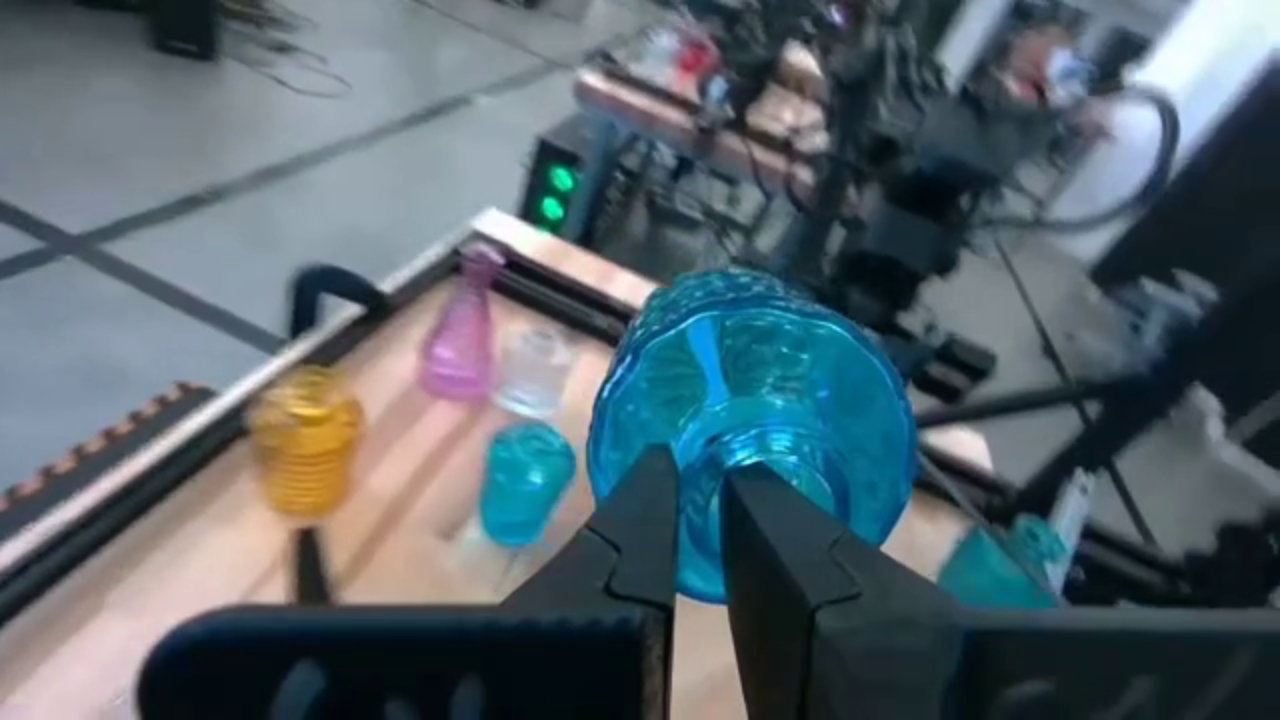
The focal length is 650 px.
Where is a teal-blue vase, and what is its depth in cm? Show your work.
Pixel: (749, 381)
Endpoints: (590, 479), (893, 368)
Apparent span = √((893 − 590)² + (479 − 368)²) = 323 px
True span ≈ 5.8 cm
Distance from the camera = focal length × true span / apparent span = 650 × 5.8 / 323 = 11.7 cm
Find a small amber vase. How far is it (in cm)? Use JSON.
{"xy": [305, 417], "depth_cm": 42.6}
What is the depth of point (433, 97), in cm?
353.3
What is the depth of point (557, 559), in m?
0.067
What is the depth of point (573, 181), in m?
2.219
